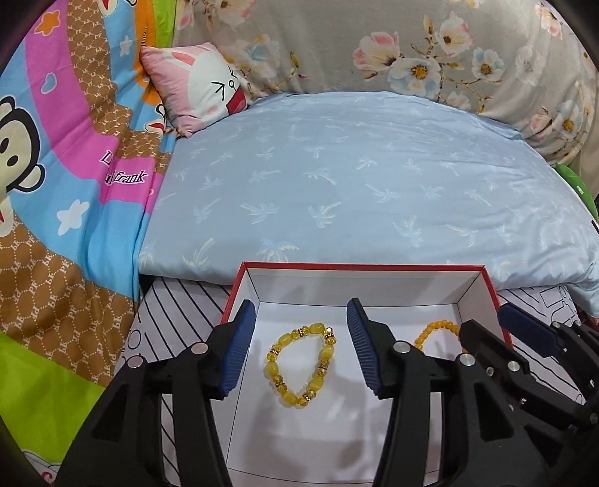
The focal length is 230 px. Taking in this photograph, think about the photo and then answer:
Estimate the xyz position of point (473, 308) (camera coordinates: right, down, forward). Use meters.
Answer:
(0.174, 0.066, 0.177)

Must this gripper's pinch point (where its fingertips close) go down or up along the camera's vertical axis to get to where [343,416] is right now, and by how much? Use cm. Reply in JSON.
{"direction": "down", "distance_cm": 10.9}

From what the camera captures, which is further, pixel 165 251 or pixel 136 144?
pixel 136 144

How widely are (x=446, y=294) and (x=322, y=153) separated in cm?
31.3

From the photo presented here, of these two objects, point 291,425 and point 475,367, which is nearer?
point 475,367

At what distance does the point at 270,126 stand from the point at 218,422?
1.945 ft

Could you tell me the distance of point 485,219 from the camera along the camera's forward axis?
0.837ft

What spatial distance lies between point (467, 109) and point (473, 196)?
0.761 metres

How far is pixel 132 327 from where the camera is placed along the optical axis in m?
0.217

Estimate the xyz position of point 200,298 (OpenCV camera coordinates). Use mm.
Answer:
(-114, 63, 244)

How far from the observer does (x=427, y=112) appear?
626mm

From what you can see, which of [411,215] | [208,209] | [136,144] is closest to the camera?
[411,215]

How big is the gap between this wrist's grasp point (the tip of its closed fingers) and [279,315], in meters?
0.104

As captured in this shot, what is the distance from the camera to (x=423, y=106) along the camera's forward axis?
0.657 metres

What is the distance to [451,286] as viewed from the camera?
0.616 ft

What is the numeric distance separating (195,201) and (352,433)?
1.134ft

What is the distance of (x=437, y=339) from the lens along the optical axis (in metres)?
0.186

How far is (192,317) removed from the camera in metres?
0.226

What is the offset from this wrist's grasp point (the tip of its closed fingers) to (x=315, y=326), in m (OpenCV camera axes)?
(0.015, 0.043, 0.077)

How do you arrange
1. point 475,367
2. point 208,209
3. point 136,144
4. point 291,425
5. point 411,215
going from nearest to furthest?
point 475,367 < point 291,425 < point 411,215 < point 208,209 < point 136,144

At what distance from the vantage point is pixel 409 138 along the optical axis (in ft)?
1.525

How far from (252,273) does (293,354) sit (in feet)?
0.276

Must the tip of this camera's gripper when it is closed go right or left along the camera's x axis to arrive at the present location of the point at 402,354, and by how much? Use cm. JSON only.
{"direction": "right", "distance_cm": 3.8}

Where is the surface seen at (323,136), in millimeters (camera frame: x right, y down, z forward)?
(52, -234, 465)

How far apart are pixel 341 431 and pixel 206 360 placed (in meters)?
0.148

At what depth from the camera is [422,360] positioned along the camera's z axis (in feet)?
0.215
